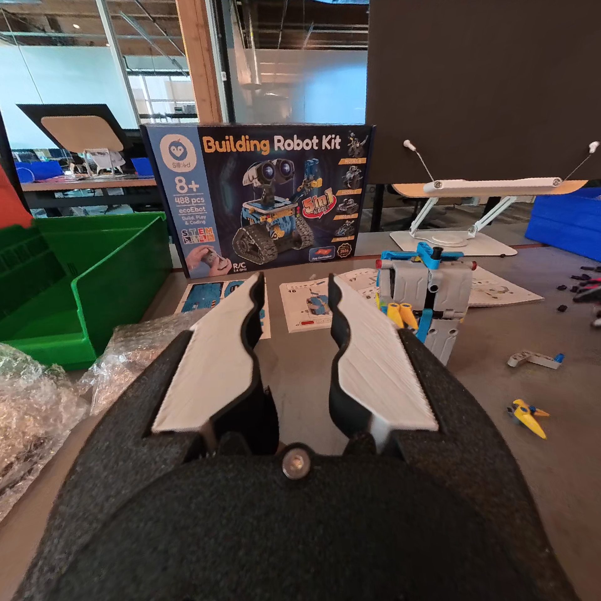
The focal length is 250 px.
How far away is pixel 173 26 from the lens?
3981 mm

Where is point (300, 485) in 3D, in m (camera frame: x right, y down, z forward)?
(0.000, 0.036, 0.049)

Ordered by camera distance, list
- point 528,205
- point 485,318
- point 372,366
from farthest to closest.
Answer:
point 528,205, point 485,318, point 372,366

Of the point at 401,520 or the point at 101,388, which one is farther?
the point at 101,388

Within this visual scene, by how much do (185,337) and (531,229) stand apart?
77.4 cm

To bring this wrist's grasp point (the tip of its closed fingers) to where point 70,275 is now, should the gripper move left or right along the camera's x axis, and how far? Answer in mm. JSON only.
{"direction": "left", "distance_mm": 419}

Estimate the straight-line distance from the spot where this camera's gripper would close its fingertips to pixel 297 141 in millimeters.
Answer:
304

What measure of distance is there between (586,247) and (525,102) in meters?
0.294

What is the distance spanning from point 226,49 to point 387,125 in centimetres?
119.0

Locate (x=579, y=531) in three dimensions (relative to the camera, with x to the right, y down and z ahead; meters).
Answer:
(0.162, 0.134, 0.146)

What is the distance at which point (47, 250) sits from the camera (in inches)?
16.94

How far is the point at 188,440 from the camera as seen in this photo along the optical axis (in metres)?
0.059

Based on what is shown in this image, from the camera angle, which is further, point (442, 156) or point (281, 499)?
point (442, 156)

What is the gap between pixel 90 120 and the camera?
1449mm

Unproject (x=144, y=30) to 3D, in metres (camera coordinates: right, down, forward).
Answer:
(-2.384, -4.139, 3.861)

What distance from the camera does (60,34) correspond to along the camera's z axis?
3.068 m

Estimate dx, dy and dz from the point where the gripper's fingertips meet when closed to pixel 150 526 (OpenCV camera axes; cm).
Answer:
(-2.6, 5.3, -10.9)

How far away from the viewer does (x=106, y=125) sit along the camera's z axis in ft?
4.885

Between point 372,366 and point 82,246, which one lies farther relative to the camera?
point 82,246

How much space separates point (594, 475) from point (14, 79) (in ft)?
16.353

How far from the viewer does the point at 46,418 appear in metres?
0.191

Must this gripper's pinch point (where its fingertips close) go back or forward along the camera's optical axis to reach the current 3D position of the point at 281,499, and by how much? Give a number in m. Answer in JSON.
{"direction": "back", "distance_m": 0.106}

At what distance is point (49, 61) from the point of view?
2780mm

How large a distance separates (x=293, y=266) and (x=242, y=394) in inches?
16.55

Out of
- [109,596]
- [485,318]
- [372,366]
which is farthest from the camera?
[485,318]

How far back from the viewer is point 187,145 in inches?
13.10

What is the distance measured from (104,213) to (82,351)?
2857 millimetres
